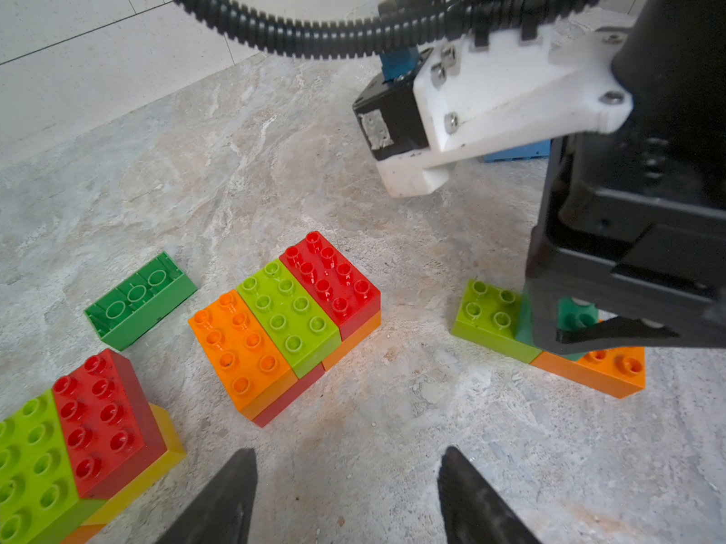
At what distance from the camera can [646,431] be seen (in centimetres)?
16.1

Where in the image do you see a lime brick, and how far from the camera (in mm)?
(488, 311), 185 mm

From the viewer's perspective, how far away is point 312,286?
18.0 cm

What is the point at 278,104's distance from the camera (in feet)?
1.200

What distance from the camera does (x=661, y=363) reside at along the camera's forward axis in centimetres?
17.9

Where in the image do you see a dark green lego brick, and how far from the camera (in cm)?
(578,315), 15.5 cm

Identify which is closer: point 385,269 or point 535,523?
point 535,523

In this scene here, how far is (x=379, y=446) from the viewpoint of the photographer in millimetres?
162

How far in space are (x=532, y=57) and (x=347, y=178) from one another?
0.646 feet

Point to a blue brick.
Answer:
(519, 151)

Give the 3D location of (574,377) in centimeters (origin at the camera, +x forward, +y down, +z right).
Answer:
(17.3, 5.5, 11.7)

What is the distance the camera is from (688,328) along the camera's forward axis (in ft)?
0.330

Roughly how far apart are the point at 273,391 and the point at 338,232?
13.4 cm

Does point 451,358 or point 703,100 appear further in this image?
point 451,358

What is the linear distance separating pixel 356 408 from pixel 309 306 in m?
0.062

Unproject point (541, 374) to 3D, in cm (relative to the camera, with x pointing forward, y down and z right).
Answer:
(17.8, 5.6, 10.2)

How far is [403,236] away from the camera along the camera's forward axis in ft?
0.797

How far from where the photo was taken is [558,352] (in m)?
0.151

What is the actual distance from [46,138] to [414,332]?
0.503 meters

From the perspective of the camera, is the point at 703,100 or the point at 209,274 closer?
the point at 703,100

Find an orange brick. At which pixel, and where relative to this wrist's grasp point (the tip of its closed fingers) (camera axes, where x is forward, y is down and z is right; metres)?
(603, 367), offset (0.069, -0.007, 0.129)
